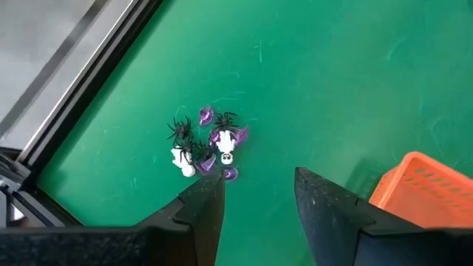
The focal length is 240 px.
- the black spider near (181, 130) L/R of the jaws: left
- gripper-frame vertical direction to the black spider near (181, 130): down
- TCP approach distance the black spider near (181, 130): 16 cm
